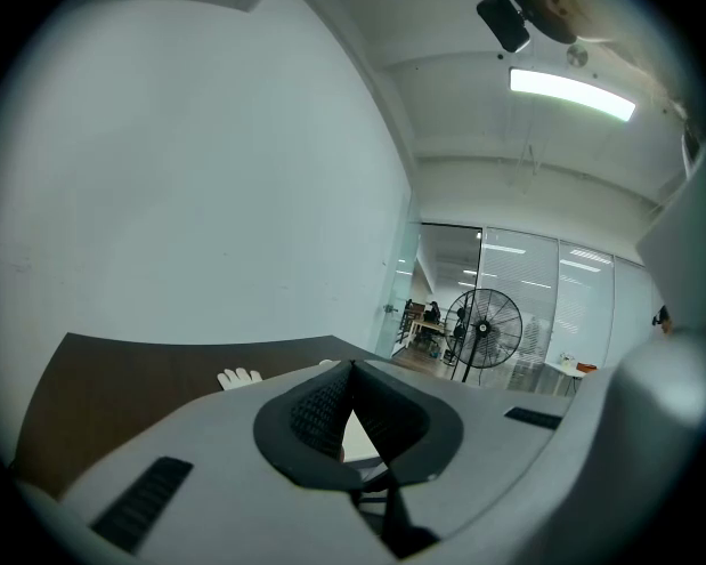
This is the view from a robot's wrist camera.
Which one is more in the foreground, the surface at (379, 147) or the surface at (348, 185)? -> The surface at (348, 185).
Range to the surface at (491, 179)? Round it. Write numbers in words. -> Seven feet.
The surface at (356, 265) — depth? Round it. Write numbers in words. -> Four feet.
